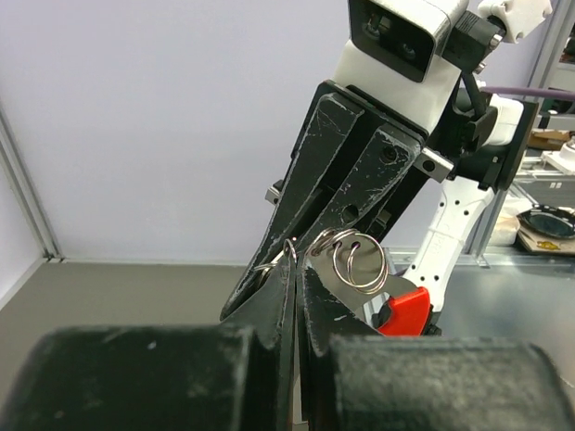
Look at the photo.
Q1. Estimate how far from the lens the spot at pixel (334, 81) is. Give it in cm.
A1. 18.6cm.

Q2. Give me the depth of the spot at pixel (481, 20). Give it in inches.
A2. 5.3in.

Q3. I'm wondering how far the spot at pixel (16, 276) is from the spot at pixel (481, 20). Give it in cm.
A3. 94.6cm.

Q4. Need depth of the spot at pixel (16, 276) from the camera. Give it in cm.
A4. 78.3cm.

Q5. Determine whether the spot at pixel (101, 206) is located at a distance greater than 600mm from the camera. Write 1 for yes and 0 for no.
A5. 1

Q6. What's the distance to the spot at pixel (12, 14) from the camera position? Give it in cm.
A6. 62.2cm.

